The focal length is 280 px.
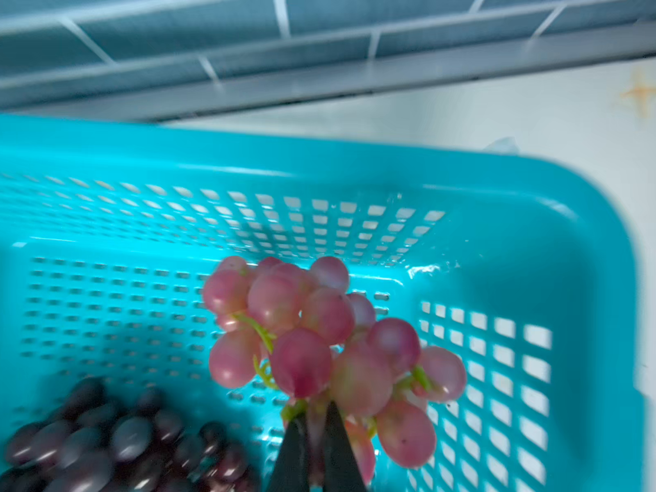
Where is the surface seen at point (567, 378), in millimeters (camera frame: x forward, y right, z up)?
(98, 79, -41)

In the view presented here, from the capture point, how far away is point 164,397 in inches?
7.01

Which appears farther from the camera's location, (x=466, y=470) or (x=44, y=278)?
(x=44, y=278)

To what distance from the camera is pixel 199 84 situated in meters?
0.216

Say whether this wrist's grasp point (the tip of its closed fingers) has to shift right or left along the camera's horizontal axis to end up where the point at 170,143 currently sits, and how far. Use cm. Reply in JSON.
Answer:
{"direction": "left", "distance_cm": 4.6}

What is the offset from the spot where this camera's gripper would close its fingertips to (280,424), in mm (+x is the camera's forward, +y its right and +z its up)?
(88, -25, -59)

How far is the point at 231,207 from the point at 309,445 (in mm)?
88

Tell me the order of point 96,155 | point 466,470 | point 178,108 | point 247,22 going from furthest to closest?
point 178,108
point 247,22
point 466,470
point 96,155

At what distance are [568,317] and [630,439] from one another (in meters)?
0.034

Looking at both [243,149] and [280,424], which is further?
[280,424]

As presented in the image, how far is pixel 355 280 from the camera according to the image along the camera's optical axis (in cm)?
19.2

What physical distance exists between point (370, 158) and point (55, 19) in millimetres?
206

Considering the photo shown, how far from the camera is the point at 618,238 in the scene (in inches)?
3.64

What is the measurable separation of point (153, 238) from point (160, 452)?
0.119 meters

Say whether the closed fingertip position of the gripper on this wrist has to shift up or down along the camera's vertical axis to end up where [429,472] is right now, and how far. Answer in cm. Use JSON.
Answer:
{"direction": "down", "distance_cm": 7.3}

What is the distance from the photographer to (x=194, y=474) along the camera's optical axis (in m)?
0.151

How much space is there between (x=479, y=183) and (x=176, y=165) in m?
0.099

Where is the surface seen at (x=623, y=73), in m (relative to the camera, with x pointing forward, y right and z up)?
(0.217, 0.208, 0.114)

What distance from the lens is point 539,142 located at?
0.211 meters

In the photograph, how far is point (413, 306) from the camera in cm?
19.1

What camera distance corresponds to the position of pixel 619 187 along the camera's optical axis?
0.209 metres

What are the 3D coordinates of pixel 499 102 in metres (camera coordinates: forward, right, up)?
(0.214, 0.123, 0.097)

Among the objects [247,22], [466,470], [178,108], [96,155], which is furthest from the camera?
[178,108]

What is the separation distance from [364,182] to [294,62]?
0.170 meters

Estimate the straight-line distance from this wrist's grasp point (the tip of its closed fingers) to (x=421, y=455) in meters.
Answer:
0.043

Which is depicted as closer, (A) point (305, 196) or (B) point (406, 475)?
(A) point (305, 196)

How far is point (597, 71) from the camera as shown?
0.713 feet
